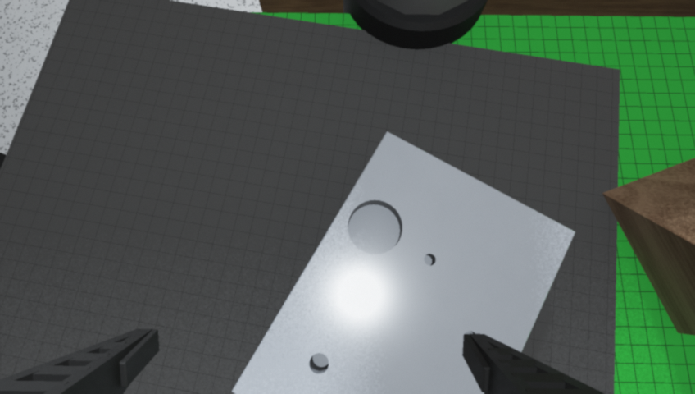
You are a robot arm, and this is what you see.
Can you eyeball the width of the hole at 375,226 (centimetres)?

2.4

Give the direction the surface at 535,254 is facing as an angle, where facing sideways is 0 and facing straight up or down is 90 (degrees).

90

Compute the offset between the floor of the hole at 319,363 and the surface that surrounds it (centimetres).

1.6

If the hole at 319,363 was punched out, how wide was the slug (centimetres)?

0.8

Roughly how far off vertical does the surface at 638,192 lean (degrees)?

43

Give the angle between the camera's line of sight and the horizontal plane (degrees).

76

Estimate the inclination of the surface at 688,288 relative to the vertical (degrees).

0

